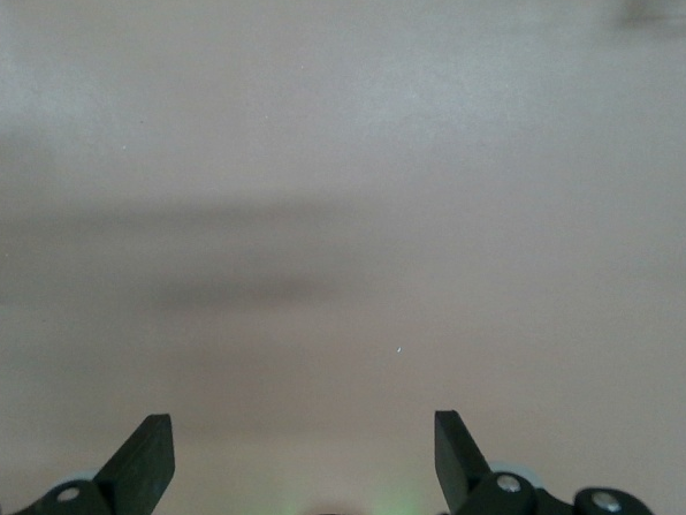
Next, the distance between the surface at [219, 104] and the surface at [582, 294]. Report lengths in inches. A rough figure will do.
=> Roughly 20 in
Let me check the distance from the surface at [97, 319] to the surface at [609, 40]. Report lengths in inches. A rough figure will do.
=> Roughly 29 in
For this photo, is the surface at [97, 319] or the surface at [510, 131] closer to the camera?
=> The surface at [510, 131]
